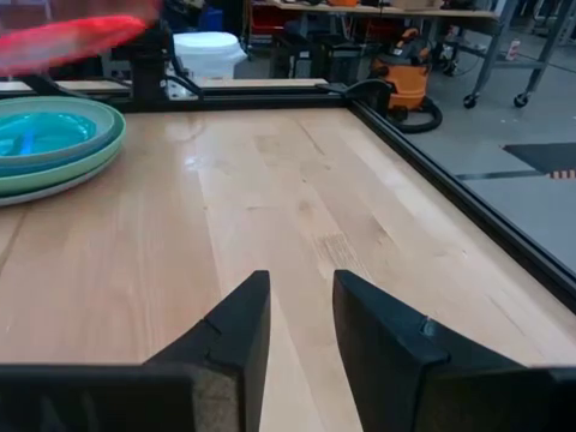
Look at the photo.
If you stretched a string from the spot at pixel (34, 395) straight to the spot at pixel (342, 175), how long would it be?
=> About 50 centimetres apart.
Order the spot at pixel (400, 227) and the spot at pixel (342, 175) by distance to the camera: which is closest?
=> The spot at pixel (400, 227).
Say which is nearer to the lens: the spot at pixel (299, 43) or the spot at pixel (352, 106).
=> The spot at pixel (352, 106) is closer.
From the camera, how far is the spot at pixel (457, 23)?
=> About 336 centimetres.
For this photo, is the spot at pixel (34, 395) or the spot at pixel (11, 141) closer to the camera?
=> The spot at pixel (34, 395), by the look of it.
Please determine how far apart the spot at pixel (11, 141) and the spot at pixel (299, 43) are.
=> Around 284 centimetres.
